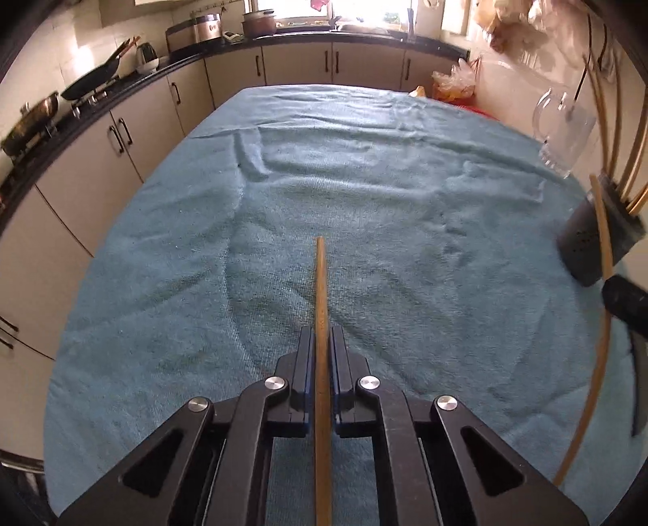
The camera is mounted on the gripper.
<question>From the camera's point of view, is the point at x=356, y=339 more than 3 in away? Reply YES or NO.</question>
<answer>YES</answer>
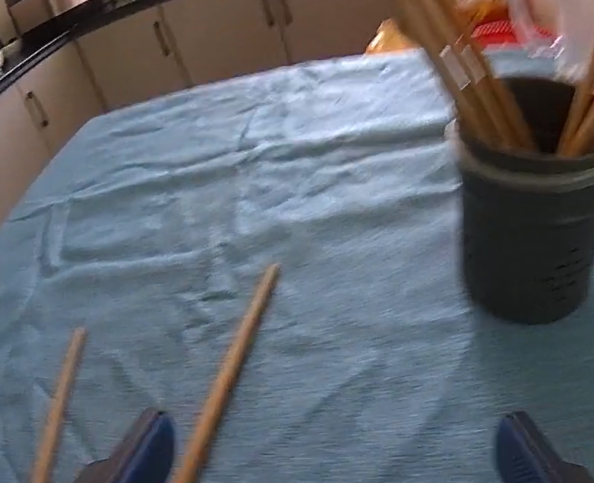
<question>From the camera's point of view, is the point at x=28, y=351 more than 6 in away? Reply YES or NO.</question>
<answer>YES</answer>
